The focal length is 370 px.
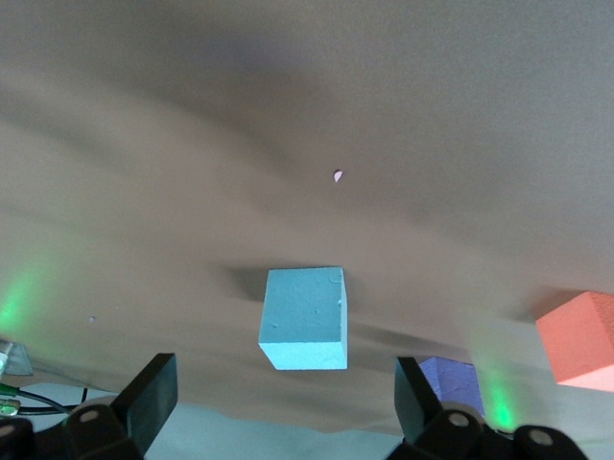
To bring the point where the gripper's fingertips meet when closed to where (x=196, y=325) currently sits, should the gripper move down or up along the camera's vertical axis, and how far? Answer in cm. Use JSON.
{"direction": "down", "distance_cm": 3.5}

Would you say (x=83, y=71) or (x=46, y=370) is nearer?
(x=83, y=71)

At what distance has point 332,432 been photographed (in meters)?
0.830

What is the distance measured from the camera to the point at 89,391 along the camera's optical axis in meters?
0.638

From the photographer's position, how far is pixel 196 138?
0.647ft

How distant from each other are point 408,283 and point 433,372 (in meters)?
0.177

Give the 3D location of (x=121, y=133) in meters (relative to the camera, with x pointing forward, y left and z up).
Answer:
(0.197, 0.101, 0.054)

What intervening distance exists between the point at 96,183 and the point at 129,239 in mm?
57

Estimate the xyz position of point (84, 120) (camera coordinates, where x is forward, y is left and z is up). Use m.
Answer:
(0.191, 0.117, 0.059)

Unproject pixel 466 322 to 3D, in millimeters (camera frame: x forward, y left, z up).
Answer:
(357, -151, -85)

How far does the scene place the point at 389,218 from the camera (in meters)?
0.242

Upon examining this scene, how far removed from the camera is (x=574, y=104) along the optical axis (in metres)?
0.172

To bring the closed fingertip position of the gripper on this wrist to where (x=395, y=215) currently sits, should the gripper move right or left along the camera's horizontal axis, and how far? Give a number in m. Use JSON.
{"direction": "right", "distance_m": 0.065}

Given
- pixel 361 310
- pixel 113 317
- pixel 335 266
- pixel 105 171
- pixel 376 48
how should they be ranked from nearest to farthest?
pixel 376 48, pixel 105 171, pixel 335 266, pixel 361 310, pixel 113 317

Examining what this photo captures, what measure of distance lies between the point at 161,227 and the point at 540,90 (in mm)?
237

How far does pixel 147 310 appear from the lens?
14.58 inches

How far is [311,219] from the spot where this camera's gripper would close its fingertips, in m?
0.110

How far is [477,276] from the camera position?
0.292 m

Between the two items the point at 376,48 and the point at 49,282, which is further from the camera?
the point at 49,282

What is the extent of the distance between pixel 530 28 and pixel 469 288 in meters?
0.210

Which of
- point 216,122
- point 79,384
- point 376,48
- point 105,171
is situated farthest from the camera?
point 79,384

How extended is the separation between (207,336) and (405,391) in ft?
1.061

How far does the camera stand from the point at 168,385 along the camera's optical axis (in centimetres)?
14.3

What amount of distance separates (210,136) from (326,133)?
61 millimetres

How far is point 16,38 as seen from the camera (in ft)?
0.524

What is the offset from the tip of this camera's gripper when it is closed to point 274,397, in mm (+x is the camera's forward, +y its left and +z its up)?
(441, 47, -205)

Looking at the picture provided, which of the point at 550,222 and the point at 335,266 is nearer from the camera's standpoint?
the point at 550,222
